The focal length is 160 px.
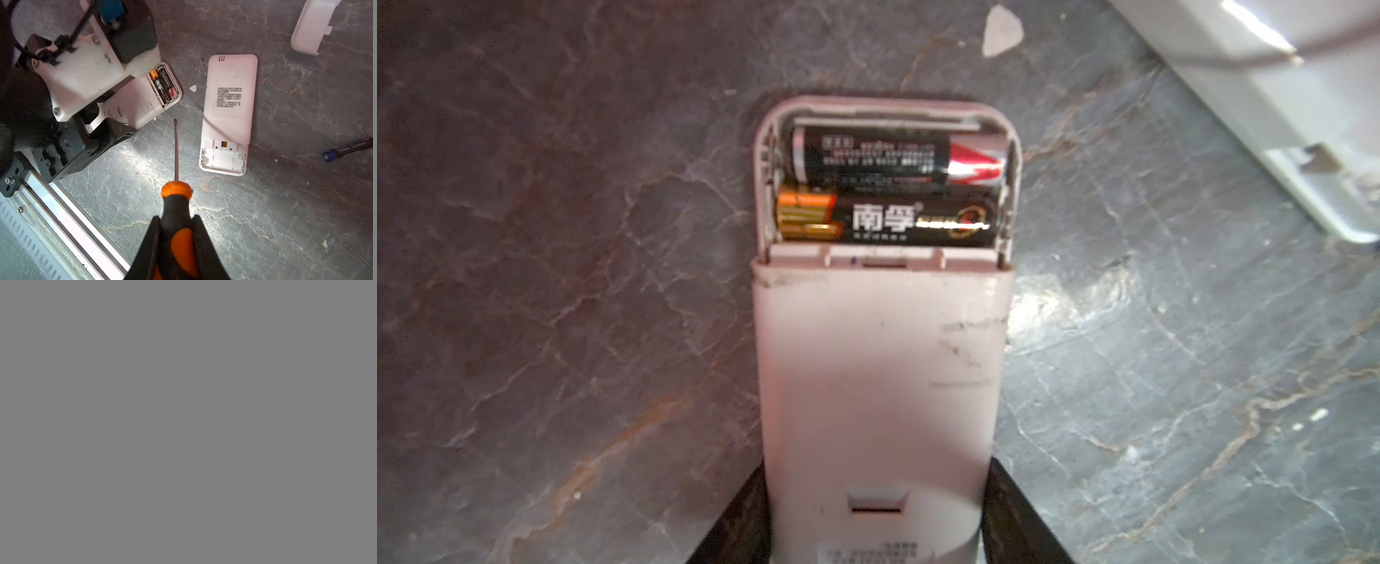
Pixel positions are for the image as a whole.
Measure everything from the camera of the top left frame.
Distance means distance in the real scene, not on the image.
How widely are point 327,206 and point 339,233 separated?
27mm

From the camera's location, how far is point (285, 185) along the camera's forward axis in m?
0.190

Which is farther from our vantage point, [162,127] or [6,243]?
[6,243]

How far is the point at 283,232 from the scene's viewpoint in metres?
0.192

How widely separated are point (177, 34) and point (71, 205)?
0.285m

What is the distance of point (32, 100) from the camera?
98 millimetres

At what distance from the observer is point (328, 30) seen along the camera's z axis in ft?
0.584

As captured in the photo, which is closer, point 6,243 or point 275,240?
point 275,240

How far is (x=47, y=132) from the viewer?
0.365 ft

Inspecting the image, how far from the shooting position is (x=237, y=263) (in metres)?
0.200

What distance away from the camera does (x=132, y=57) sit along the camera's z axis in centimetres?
10.7

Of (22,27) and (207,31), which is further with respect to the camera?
(22,27)

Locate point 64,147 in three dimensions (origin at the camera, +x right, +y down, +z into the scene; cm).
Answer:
(-9.7, 0.5, 11.8)

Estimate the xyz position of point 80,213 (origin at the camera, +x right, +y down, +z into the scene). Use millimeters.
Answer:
(-167, 108, 235)

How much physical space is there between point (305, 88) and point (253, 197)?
0.128 m

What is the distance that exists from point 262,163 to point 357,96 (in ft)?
0.370

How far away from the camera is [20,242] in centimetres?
25.2

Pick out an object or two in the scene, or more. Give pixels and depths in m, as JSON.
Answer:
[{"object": "dark veined table", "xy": [291, 206], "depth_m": 0.190}, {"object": "screwdriver", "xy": [176, 191], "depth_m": 0.094}]
